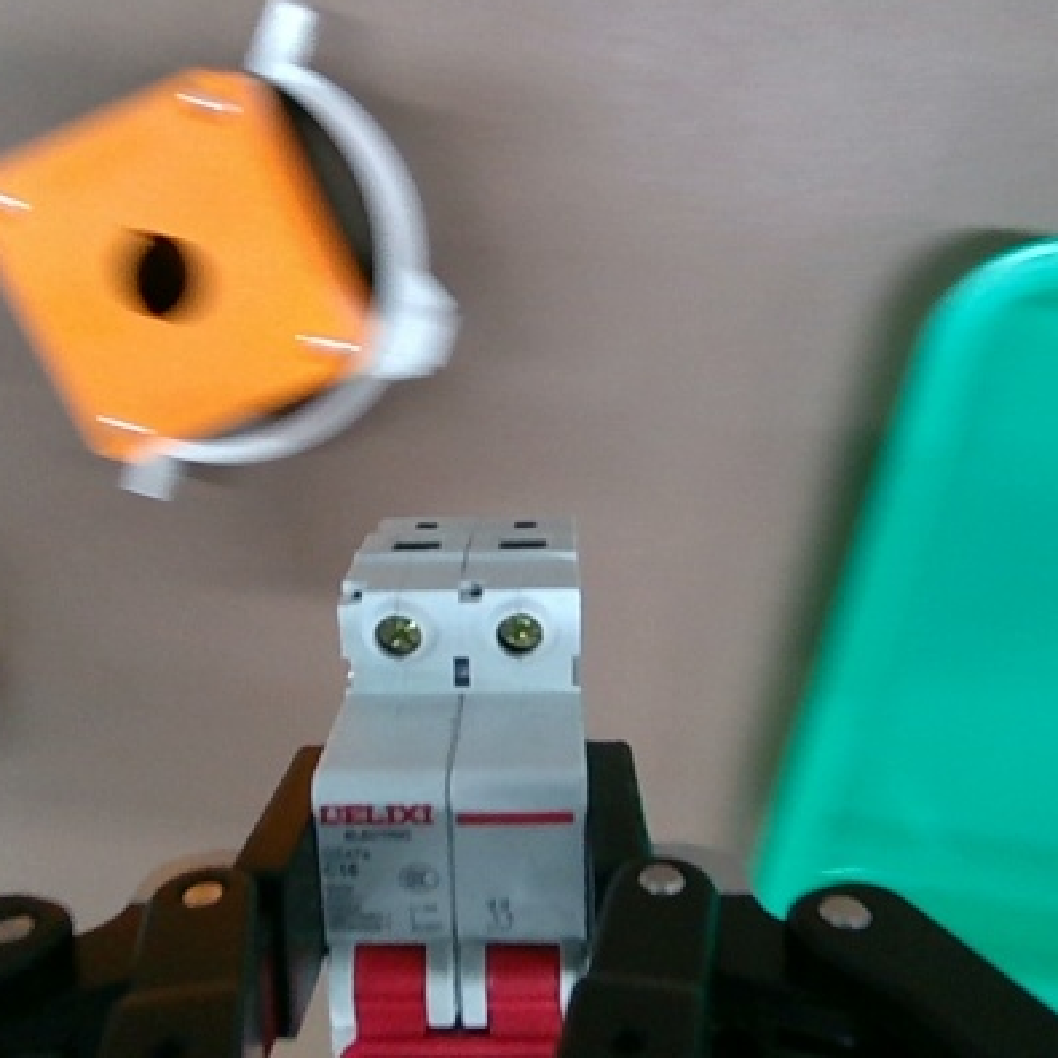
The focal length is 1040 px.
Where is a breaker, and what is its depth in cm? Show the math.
Location: (454, 770)
Endpoints: (314, 791), (584, 784)
Apparent size = sqrt((584 - 314)**2 + (791 - 784)**2) = 270 px
True size ~ 3.6 cm
Depth = focal length * true size / apparent size = 1040 * 3.6 / 270 = 13.9 cm
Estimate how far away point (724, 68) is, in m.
0.298
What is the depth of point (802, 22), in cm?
29.4
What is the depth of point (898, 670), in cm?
35.4
